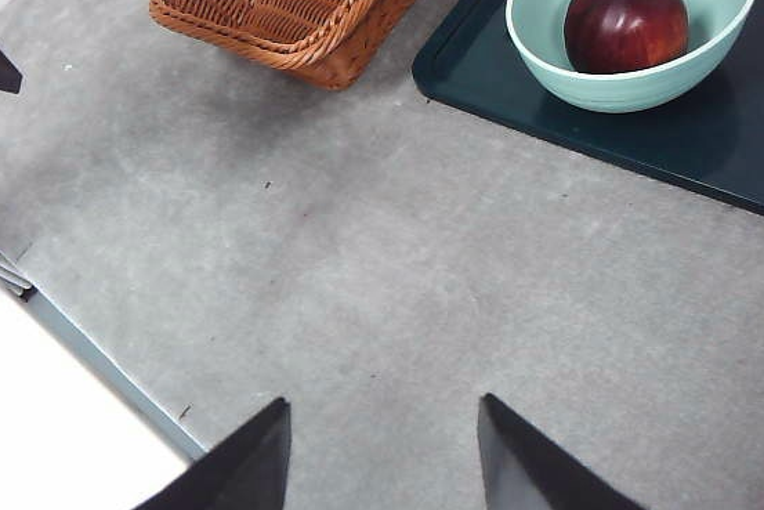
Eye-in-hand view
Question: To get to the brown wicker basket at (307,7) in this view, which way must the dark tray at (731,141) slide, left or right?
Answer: Left

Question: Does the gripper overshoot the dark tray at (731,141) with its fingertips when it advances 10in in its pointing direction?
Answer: Yes

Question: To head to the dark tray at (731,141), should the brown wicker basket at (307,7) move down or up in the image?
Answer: Down

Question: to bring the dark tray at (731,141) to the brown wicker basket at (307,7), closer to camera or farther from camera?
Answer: Farther

